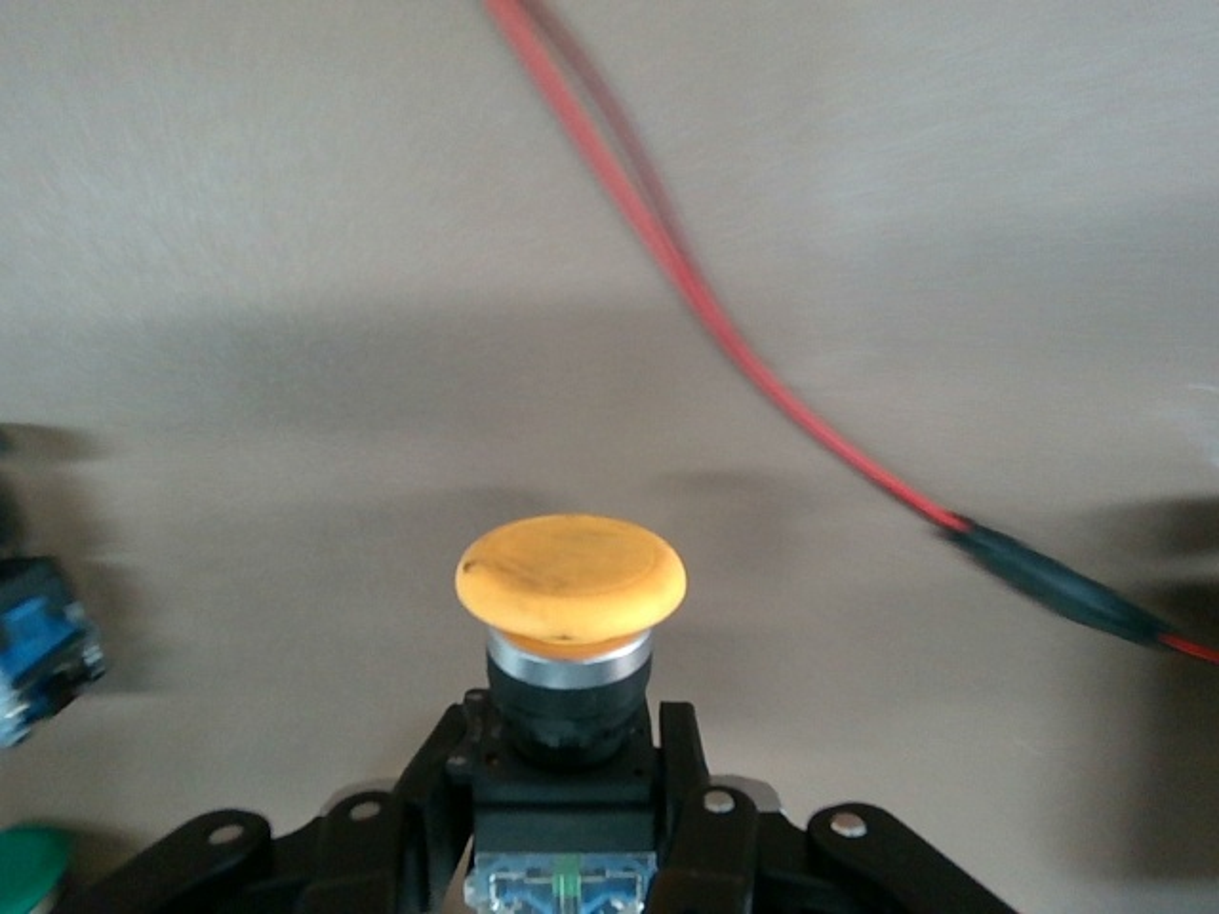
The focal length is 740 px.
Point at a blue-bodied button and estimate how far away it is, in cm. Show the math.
Pixel: (39, 650)
Endpoints: (52, 558), (52, 716)
Apparent size = 716 − 558 = 158 px
Physical size ≈ 4.2 cm
Distance from the camera = focal length × physical size / apparent size = 740 × 4.2 / 158 = 19.7 cm
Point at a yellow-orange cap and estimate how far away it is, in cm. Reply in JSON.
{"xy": [568, 577], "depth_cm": 12.2}
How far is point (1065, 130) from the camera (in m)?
0.153
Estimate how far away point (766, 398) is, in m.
0.174
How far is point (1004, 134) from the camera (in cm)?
15.4
